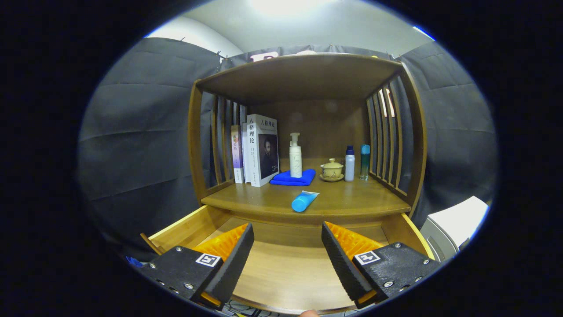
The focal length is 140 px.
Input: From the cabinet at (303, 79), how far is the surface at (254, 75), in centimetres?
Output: 14.1
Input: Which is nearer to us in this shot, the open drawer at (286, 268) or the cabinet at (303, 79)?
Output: open drawer
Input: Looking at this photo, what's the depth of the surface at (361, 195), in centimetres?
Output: 33.3
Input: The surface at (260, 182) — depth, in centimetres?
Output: 46.7
